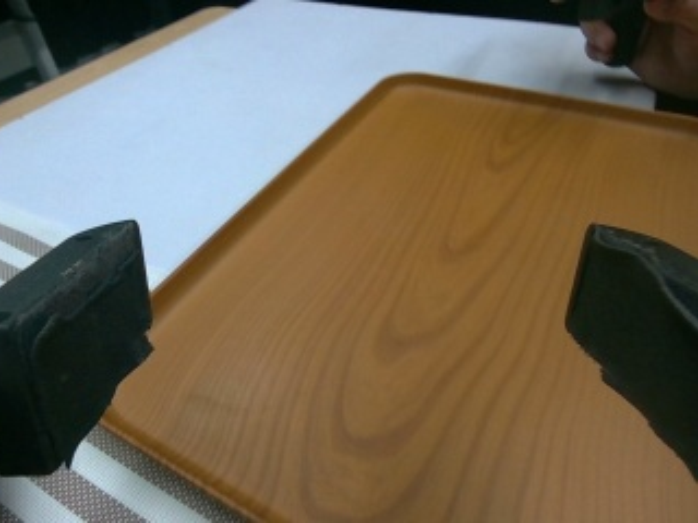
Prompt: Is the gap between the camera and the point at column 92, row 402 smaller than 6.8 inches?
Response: Yep

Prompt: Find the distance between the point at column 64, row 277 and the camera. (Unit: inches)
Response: It's roughly 2.7 inches from the lens.

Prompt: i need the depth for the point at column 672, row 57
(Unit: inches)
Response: That's 15.0 inches.

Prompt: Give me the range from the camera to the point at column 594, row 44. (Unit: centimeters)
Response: About 40.3 centimeters from the camera.

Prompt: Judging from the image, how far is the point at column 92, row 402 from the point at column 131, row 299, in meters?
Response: roughly 0.019 meters

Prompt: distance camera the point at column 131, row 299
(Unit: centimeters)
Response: I'd estimate 8.4 centimeters.

